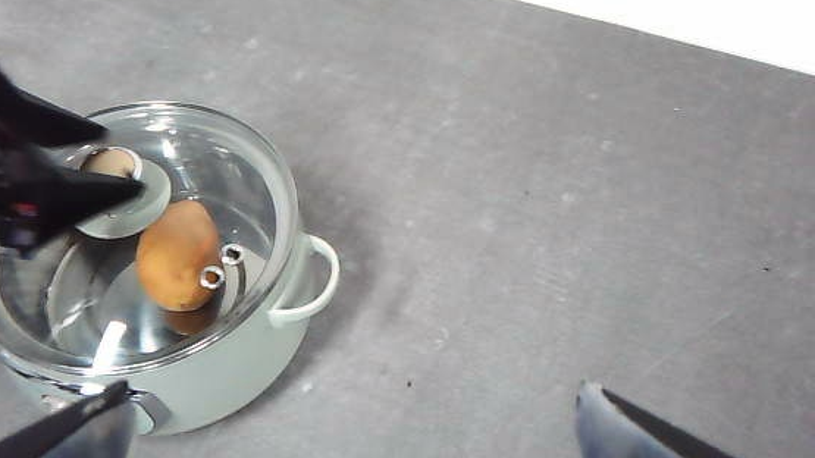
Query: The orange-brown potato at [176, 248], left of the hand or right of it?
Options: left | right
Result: left
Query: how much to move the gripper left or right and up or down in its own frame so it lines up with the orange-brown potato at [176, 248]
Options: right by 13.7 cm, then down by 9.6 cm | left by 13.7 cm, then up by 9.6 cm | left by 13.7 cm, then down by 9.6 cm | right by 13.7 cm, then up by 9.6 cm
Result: left by 13.7 cm, then down by 9.6 cm
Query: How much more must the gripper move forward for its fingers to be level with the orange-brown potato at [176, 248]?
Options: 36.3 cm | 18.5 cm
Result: 36.3 cm
